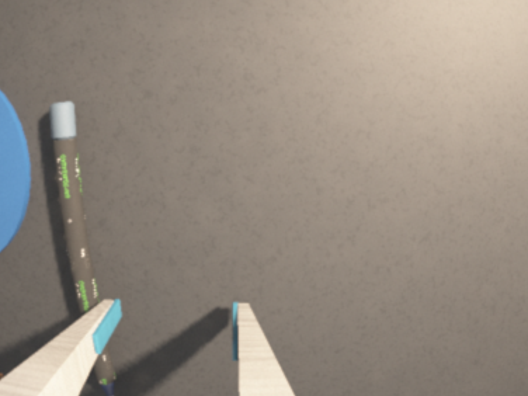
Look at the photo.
Using the camera on the wrist, should the hand be nudged up or down to point right at the pen at 76,228?
A) up B) down
Answer: A
How far off are the gripper fingertips from the spot at pixel 115,266?
A) 5.3 cm B) 3.0 cm
Answer: B
How should the TCP move, along its own three axes, to reach the spot at pixel 382,318?
A) left by 9.0 cm, then down by 1.0 cm, then forward by 0.7 cm B) right by 9.0 cm, then down by 1.0 cm, then forward by 0.7 cm
Answer: B
The pen at 76,228: left or right of the hand?
A) right B) left
Answer: B
So how far away from us is the pen at 76,228 in this picture?
A) 13.5 cm B) 29.4 cm
Answer: A
